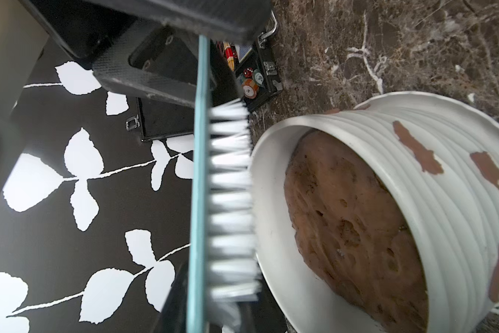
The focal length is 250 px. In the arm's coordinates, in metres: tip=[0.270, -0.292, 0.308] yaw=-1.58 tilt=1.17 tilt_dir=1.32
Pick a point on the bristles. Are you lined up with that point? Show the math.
Bristles: pixel (230, 199)
Where the gripper would land if lowered vertically: (422, 198)
Gap right in the picture ~ 0.012 m (measured in the arm's xy plane; from this camera angle, the point appears left of the landing spot)
Gap up in the picture ~ 0.033 m
Picture right, in the arm's axes = (cos(yaw), sin(yaw)) = (cos(-1.58), sin(-1.58)) = (-0.009, -1.000)
Picture up, in the arm's axes = (-sin(yaw), cos(yaw)) = (1.000, -0.009)
Move = gap right * picture right + gap up * picture up = 0.012 * (-0.009, -1.000) + 0.033 * (1.000, -0.009) = (0.033, -0.012) m
Target = tip + move = (0.270, -0.292) + (0.033, -0.012) = (0.303, -0.304) m
Distance to move = sqrt(0.033**2 + (-0.012)**2) = 0.035 m
Lined up (within 0.02 m)? 0.035 >= 0.02, so no
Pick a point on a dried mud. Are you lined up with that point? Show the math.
Dried mud: pixel (416, 149)
Where the gripper would land if lowered vertically: (422, 198)
Gap right in the picture ~ -0.022 m
Gap up in the picture ~ 0.017 m
Picture right, in the arm's axes = (cos(yaw), sin(yaw)) = (cos(-1.58), sin(-1.58)) = (-0.009, -1.000)
Picture up, in the arm's axes = (-sin(yaw), cos(yaw)) = (1.000, -0.009)
Move = gap right * picture right + gap up * picture up = -0.022 * (-0.009, -1.000) + 0.017 * (1.000, -0.009) = (0.017, 0.022) m
Target = tip + move = (0.270, -0.292) + (0.017, 0.022) = (0.287, -0.270) m
Distance to move = sqrt(0.017**2 + 0.022**2) = 0.028 m
Lined up (within 0.02 m)? 0.028 >= 0.02, so no
